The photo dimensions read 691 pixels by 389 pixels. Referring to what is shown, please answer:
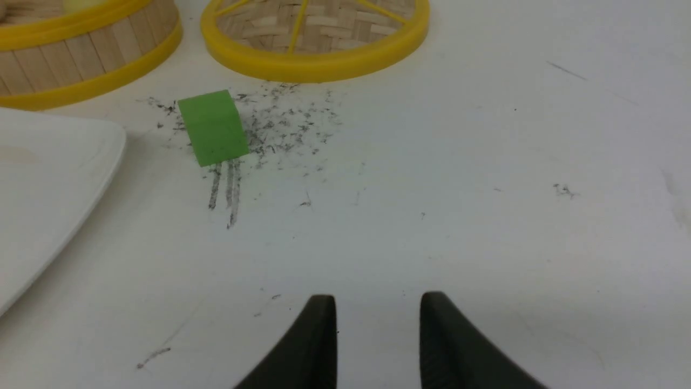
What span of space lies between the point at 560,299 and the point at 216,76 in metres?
0.28

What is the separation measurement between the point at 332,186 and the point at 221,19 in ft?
0.70

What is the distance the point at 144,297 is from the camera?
230 millimetres

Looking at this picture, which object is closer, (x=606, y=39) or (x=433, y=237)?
(x=433, y=237)

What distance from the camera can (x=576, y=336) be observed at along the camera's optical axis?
20.7 cm

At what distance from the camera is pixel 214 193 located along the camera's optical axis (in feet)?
0.92

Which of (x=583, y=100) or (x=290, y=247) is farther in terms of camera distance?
(x=583, y=100)

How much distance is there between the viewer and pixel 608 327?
8.23 inches

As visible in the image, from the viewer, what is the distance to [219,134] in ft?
0.93

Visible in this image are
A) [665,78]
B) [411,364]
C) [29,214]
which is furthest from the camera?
[665,78]

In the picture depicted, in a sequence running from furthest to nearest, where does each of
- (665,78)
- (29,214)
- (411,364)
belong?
(665,78) > (29,214) > (411,364)

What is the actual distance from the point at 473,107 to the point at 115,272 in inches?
9.37

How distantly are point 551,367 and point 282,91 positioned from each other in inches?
9.80

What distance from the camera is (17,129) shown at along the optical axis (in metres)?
0.31

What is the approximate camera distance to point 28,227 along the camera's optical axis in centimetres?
25.4

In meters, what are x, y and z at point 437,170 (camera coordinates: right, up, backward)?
(0.054, 0.017, -0.284)

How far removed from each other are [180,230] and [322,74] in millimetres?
162

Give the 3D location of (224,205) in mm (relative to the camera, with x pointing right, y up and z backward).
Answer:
(-66, -3, -271)

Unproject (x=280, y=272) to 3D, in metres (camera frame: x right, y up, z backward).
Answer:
(-0.030, -0.035, -0.237)

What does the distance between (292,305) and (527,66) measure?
0.26 meters

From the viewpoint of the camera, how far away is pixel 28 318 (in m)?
0.23

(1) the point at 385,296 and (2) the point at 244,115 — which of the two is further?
(2) the point at 244,115

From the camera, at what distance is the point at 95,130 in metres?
0.31
